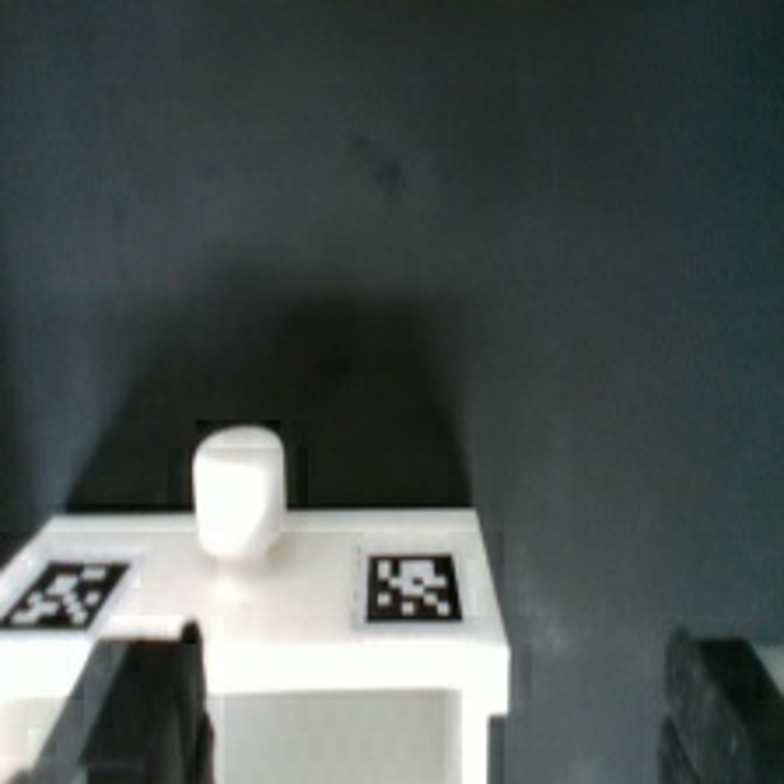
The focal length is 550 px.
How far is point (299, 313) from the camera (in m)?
0.142
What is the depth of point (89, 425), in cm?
14.5
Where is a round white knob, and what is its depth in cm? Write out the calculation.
Location: (239, 470)
Opposite edges: (194, 493), (285, 493)
Size in pixels = 285 - 194 = 91 px
Real size ≈ 1.9 cm
Distance from the camera = focal length · real size / size in pixels = 550 · 1.9 / 91 = 11.5 cm
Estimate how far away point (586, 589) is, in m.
0.154
